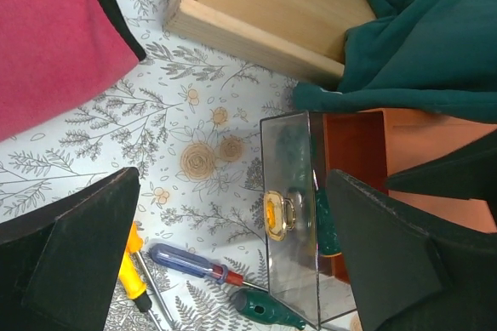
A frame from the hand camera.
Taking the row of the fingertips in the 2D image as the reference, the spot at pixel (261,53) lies above it.
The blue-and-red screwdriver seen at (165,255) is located 20 cm from the end effector's fingertips.
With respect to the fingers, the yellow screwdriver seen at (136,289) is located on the left.
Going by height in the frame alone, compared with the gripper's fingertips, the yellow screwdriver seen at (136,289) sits lower.
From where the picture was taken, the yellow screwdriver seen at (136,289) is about 30 cm away.
